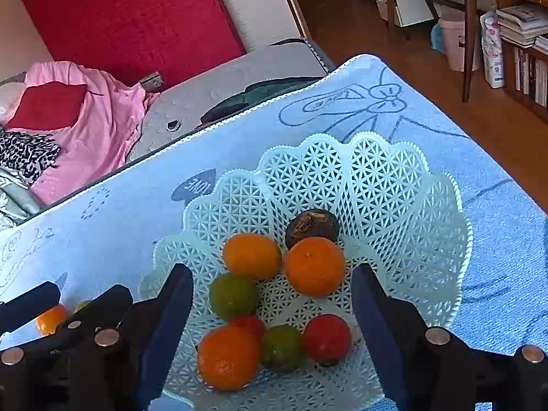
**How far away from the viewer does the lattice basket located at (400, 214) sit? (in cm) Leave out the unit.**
21.7

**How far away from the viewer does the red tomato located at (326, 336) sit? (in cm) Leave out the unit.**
17.1

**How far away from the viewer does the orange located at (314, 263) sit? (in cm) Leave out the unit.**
20.2

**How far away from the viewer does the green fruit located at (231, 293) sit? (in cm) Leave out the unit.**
21.9

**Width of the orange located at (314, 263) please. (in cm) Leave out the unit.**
3.7

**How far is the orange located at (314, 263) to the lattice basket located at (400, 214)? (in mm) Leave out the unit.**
69

